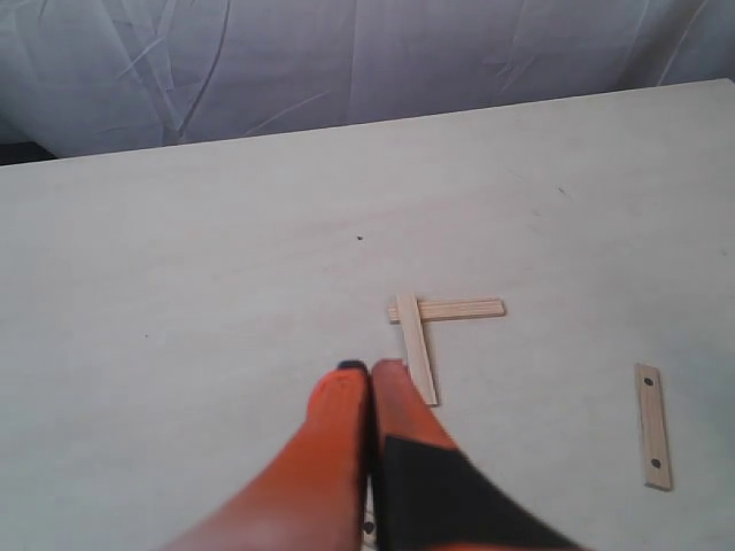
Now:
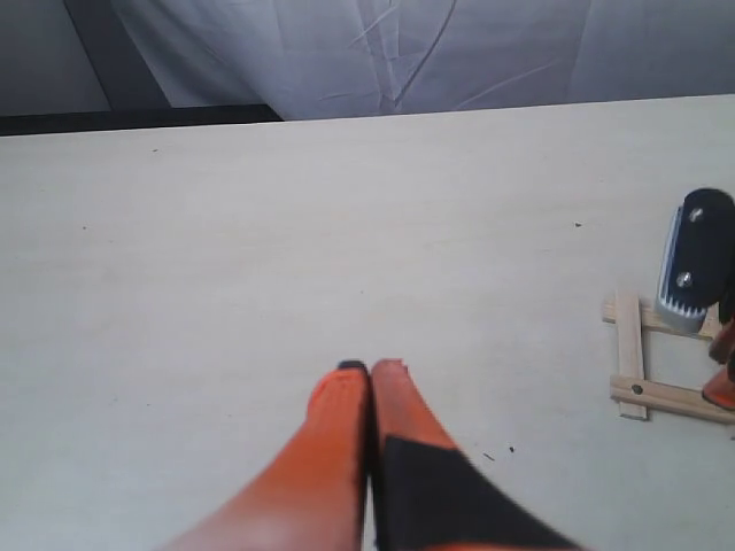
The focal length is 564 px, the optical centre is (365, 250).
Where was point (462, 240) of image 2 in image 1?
[252, 266]
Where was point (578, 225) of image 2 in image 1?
[360, 238]
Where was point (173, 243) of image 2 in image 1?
out of view
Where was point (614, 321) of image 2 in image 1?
[399, 322]
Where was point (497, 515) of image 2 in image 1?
on the gripper
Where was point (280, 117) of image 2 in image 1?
[53, 155]
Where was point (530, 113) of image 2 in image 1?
[309, 136]
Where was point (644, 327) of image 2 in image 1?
[424, 320]
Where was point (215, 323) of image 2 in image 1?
out of view
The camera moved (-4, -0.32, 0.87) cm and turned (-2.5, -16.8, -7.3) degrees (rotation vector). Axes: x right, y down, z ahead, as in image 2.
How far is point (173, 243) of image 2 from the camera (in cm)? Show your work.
In image 1: out of view, so can't triangulate
Depth ≈ 55.8 cm
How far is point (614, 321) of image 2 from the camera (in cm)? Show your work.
In image 1: (399, 322)
Lens distortion: small
Without the rotation = (399, 322) rotated by (2.5, 16.8, 7.3) degrees = (563, 316)
Disparity in x = 563 − 614 = -51 px
Pixels from centre = 563 − 365 = 198 px
Depth = (focal length × move right − pixels from centre × move ahead) ÷ disparity = (564 × (-4) − 198 × 0.87) ÷ (-51) = (-2256 − 172.26) ÷ (-51) = -2428.26 ÷ (-51) = 47.6 cm
